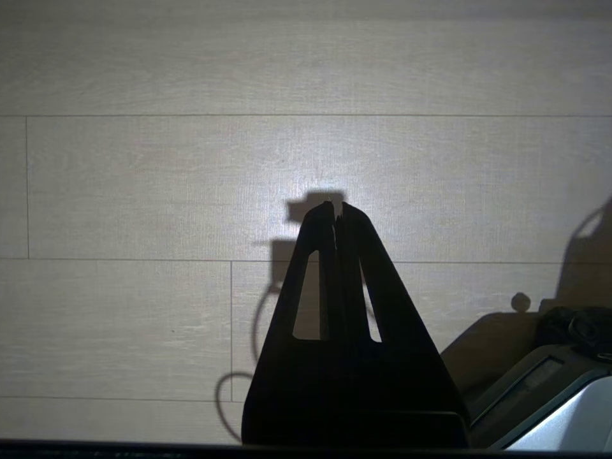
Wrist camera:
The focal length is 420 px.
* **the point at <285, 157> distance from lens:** 551 millimeters.
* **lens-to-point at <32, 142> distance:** 554 millimeters.
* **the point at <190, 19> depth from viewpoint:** 545 millimeters.
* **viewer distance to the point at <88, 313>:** 559 millimeters.
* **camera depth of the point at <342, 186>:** 552 millimeters.
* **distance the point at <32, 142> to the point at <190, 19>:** 271 millimeters.
